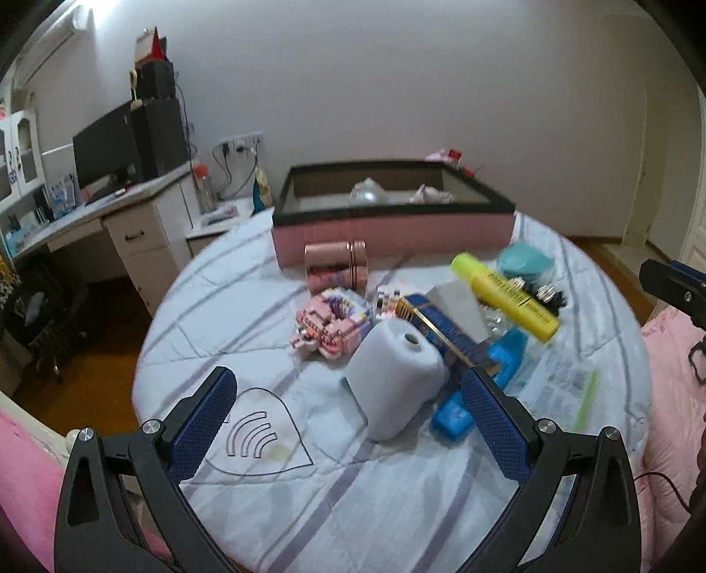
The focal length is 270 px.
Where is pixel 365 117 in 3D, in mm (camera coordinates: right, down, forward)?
(93, -860, 1159)

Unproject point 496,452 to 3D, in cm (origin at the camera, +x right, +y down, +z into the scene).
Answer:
(5.0, 5.4, 6.9)

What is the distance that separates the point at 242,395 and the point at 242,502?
0.07m

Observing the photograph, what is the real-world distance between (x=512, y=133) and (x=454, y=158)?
1.594 feet

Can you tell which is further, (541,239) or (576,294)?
(541,239)

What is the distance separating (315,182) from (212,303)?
0.958ft

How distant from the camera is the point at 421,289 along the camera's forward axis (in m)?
0.24

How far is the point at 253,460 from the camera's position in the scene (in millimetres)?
122

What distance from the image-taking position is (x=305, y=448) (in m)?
0.13

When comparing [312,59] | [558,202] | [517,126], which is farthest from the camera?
[558,202]

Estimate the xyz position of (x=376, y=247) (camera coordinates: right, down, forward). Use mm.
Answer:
(31, -44, 278)

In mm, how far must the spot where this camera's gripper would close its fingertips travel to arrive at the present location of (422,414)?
60

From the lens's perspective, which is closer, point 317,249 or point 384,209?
point 317,249

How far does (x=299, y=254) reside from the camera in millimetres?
274

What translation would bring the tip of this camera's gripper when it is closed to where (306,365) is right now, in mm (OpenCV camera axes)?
(-27, 16, 47)

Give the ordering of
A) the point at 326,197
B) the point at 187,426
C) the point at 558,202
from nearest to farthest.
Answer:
1. the point at 187,426
2. the point at 326,197
3. the point at 558,202

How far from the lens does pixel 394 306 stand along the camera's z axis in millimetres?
196

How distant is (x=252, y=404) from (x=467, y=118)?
1.62m

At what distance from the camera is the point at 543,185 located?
144.6cm

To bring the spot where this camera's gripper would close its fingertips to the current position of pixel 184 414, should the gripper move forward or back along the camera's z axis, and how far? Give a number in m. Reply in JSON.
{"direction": "back", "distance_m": 0.060}

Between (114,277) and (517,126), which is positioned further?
(114,277)

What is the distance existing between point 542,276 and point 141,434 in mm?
295

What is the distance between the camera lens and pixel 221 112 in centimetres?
103.4

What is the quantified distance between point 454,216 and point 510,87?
1.60 m

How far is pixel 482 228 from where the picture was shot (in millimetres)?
275

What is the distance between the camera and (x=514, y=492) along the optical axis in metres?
0.09

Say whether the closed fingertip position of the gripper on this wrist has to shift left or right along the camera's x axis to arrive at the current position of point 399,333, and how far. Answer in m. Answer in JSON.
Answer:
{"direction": "right", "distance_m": 0.027}
